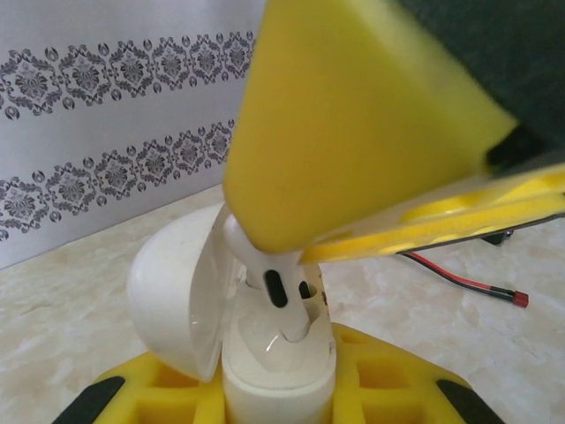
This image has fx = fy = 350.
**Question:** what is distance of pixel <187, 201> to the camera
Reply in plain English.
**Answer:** The depth of pixel <187, 201> is 56.1 cm.

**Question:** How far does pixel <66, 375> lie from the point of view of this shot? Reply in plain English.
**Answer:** Seen from the camera, pixel <66, 375> lies at a depth of 28.2 cm.

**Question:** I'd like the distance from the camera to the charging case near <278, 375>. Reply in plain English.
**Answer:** The camera is separated from the charging case near <278, 375> by 5.5 cm.

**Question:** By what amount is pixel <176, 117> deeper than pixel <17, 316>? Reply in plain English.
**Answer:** The offset in depth of pixel <176, 117> relative to pixel <17, 316> is 18.0 cm.

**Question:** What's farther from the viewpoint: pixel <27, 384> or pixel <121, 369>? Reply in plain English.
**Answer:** When pixel <27, 384> and pixel <121, 369> are compared by camera distance, the farther is pixel <27, 384>.

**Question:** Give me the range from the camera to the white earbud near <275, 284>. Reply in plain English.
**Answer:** The camera is separated from the white earbud near <275, 284> by 6.1 cm.

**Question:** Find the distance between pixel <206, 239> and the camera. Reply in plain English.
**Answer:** Pixel <206, 239> has a depth from the camera of 6.5 cm.

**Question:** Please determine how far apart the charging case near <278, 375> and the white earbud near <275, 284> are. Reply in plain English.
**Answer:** The charging case near <278, 375> and the white earbud near <275, 284> sit about 1.5 cm from each other.

